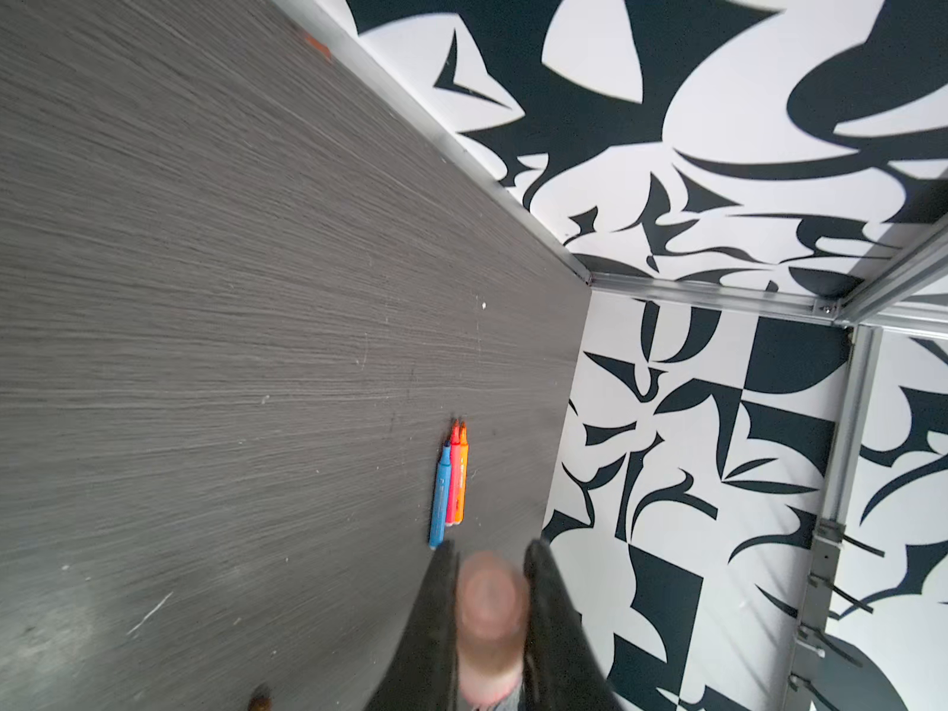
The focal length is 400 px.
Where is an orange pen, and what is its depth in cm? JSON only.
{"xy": [464, 445], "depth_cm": 46.6}
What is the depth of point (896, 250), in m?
0.45
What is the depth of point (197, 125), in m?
0.21
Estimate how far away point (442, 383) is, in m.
0.43
